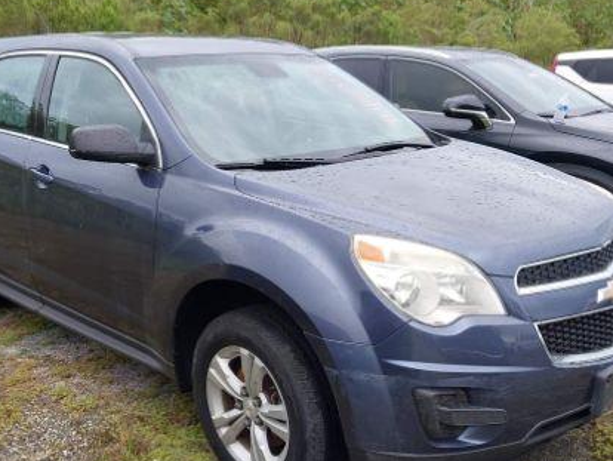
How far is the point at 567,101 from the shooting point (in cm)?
611

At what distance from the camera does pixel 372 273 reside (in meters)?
2.48

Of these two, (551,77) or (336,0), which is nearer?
(551,77)

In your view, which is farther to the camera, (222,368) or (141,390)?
(141,390)

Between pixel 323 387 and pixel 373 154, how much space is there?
121 cm

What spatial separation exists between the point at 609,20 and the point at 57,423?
20.6 metres

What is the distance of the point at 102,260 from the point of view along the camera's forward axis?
3.38 metres

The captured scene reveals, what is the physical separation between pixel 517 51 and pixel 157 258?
14.2 metres

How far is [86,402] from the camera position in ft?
12.0

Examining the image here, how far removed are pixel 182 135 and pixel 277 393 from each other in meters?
1.13

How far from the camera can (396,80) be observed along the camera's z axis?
6404mm

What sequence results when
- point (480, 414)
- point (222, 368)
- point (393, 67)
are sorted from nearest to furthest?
point (480, 414) → point (222, 368) → point (393, 67)

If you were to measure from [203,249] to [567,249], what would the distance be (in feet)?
4.29

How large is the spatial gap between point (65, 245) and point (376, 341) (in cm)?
180

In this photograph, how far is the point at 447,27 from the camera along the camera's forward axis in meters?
16.1

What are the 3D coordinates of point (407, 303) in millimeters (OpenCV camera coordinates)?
(322, 231, 2439)

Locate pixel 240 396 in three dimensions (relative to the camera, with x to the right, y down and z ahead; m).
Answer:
(-0.25, 0.62, 2.85)

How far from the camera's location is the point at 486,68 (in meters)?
6.17

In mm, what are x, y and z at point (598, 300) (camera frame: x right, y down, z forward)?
(1019, 244, 2692)

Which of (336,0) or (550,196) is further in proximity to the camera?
(336,0)

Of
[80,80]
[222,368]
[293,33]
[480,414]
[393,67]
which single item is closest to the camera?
[480,414]

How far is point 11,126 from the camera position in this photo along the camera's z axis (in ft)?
13.3

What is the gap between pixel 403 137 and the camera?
3.74 m
